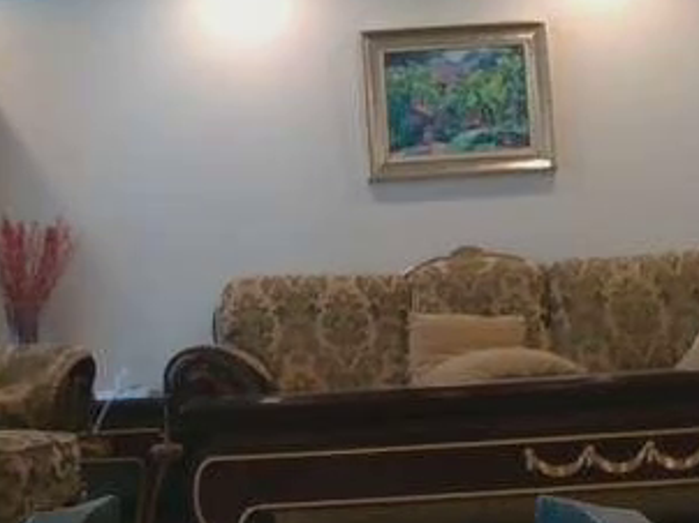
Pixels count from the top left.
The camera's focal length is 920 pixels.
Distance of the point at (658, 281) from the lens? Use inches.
Approximately 143.8 in

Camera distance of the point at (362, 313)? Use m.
Approximately 3.605 m

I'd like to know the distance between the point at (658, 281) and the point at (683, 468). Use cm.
Approximately 204.6 cm

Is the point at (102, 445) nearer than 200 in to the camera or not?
Yep

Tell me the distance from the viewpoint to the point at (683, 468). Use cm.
Approximately 171.5 cm

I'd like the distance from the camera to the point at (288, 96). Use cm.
Approximately 404.0 cm

